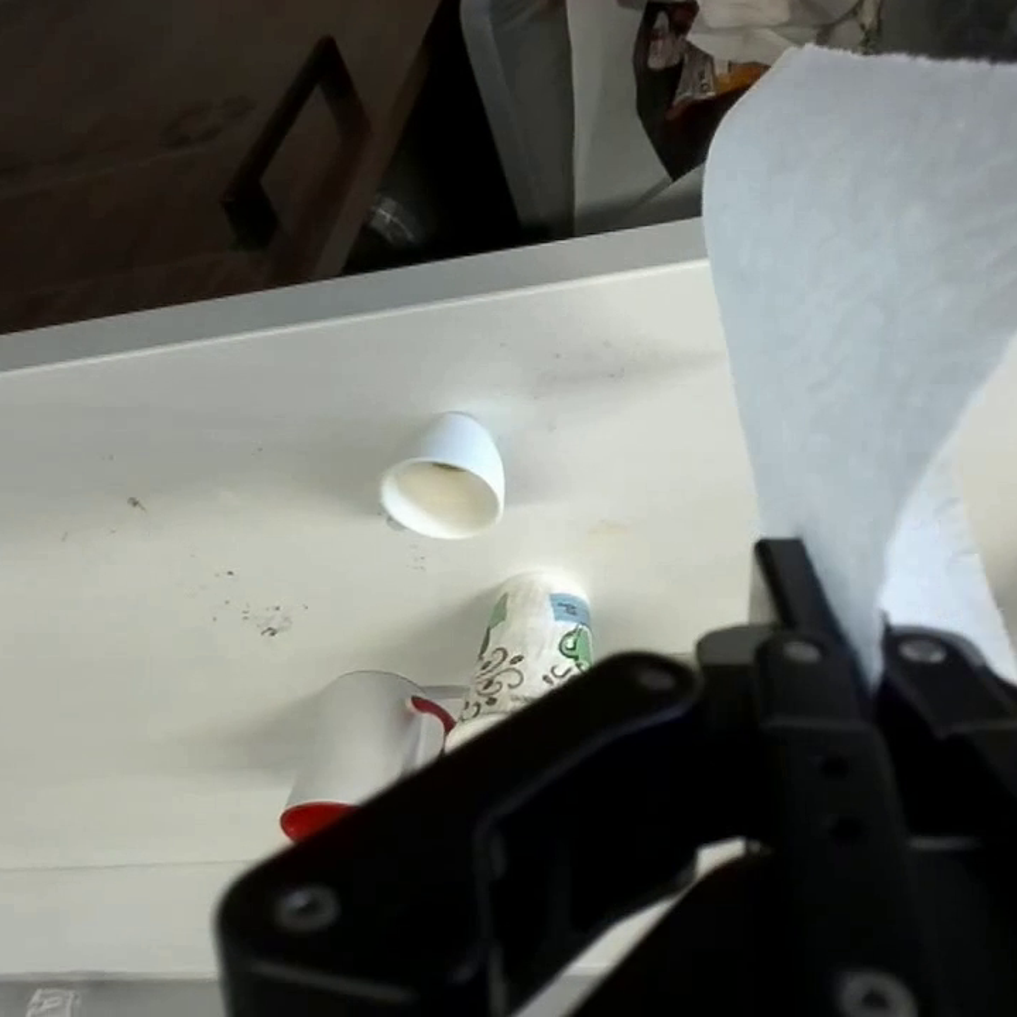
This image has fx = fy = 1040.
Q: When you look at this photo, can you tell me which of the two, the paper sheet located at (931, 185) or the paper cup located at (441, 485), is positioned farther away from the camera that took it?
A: paper cup
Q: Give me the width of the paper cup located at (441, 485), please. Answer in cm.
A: 6.6
